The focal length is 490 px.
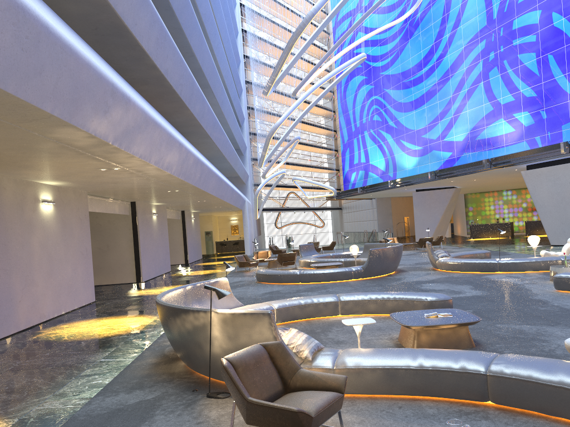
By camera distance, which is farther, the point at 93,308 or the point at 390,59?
the point at 390,59

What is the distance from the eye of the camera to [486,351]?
673 centimetres

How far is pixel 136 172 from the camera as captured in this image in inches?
462

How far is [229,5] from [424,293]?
34.2 metres

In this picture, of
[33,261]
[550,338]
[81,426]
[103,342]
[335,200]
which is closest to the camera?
[81,426]

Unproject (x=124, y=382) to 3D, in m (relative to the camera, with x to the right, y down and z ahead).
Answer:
(-2.11, 2.00, 6.48)

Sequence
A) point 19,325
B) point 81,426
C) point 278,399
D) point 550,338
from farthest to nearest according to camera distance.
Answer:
point 19,325, point 550,338, point 81,426, point 278,399

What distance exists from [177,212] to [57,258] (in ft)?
58.7

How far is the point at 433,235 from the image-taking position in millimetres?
37556

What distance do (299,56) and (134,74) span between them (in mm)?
12310

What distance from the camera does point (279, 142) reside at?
3362 cm

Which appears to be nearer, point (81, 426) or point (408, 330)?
point (81, 426)

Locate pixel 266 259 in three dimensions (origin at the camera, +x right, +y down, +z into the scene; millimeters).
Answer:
(-870, 1424, 23722)

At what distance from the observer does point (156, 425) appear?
4.93 m

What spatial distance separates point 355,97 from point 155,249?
26.5 m

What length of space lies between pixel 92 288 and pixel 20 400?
9.56 m

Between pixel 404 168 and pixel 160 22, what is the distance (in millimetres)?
28029

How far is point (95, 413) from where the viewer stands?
537cm

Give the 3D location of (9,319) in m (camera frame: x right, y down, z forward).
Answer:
(-5.88, 1.90, 10.51)

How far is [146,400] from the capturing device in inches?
225

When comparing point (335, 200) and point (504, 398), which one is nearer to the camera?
point (504, 398)

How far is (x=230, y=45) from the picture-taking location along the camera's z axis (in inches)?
1301

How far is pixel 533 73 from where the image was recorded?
81.0 feet
